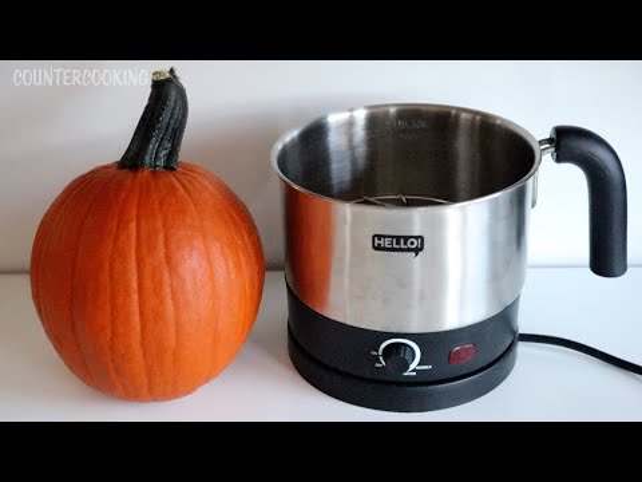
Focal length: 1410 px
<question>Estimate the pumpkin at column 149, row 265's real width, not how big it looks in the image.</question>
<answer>~0.145 m.</answer>
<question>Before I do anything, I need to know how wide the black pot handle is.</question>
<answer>~0.024 m.</answer>
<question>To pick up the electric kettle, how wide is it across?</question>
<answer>~0.231 m.</answer>
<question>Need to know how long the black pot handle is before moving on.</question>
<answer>~0.099 m.</answer>
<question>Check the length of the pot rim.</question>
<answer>~0.179 m.</answer>
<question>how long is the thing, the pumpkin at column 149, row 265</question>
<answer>~0.206 m.</answer>
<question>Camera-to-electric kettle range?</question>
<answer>~0.849 m.</answer>
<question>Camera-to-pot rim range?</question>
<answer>~0.984 m.</answer>
